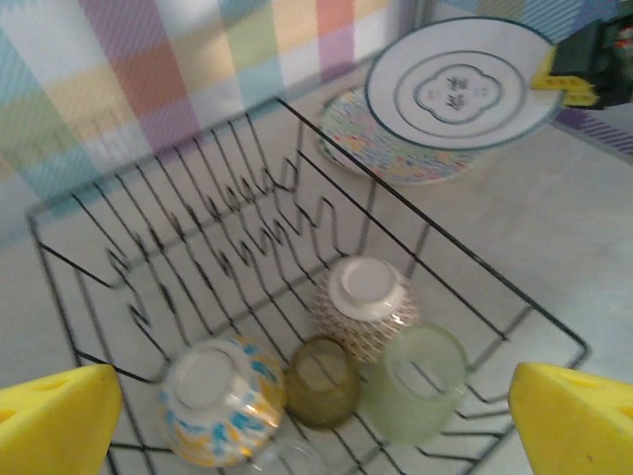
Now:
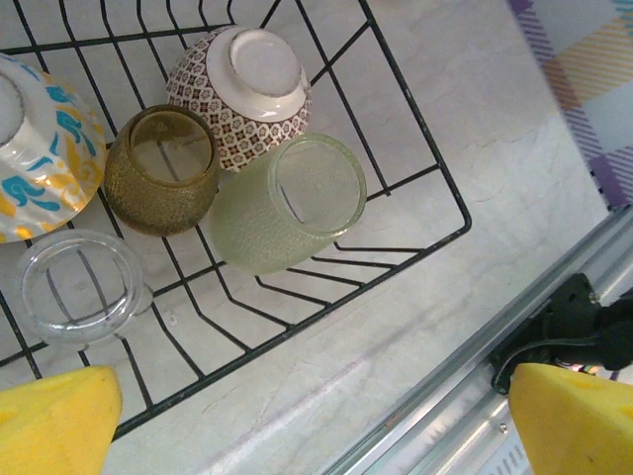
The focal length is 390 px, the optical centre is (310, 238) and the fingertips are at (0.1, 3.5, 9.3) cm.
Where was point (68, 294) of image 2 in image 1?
out of view
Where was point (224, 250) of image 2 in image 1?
[382, 430]
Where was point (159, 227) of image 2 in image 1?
[328, 423]
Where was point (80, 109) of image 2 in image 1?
[262, 353]
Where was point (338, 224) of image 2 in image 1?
[454, 387]
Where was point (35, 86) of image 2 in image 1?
[236, 350]
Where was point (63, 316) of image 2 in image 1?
out of view
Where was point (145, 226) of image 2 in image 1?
[318, 425]
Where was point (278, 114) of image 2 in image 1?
[388, 310]
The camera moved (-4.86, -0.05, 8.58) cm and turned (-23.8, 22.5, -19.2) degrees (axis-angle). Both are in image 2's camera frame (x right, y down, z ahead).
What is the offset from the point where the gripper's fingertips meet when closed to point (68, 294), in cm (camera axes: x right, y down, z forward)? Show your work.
Same point in image 1: out of view, so can't triangulate
Estimated depth ≈ 18.3 cm
Right of the camera = (x − centre x) × depth ÷ focal length = (68 − 310) × 18.3 ÷ 390 = -11.4 cm
Down from the camera = (y − centre y) × depth ÷ focal length = (294 − 238) × 18.3 ÷ 390 = 2.6 cm
From the fingertips = (right, down, depth) − fingertips = (-11.4, 2.6, 18.3) − (0.1, 3.5, 9.3) = (-11.5, -0.9, 9.0) cm
Is that point where the fingertips would close? no
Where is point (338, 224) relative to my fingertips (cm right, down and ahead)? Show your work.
Same point in image 1: (454, 387)
Lens distortion: small
With the camera's turn undone = (454, 387) rotated by (23.8, -22.5, 19.2) degrees = (267, 226)
Parallax in x = 267 − 338 = -71 px
Pixels from centre = 267 − 310 = -43 px
Depth = (focal length × move right − pixels from centre × move ahead) ÷ parallax = (390 × (-4.86) − (-43) × 8.58) ÷ (-71) = (-1895.4 − (-368.94)) ÷ (-71) = -1526.46 ÷ (-71) = 21.5 cm
Right of the camera = (x − centre x) × depth ÷ focal length = (338 − 310) × 21.5 ÷ 390 = 1.5 cm
Down from the camera = (y − centre y) × depth ÷ focal length = (224 − 238) × 21.5 ÷ 390 = -0.8 cm
From the fingertips = (right, down, depth) − fingertips = (1.5, -0.8, 21.5) − (0.1, 3.5, 9.3) = (1.4, -4.3, 12.2) cm
Is that point where the fingertips would close? no
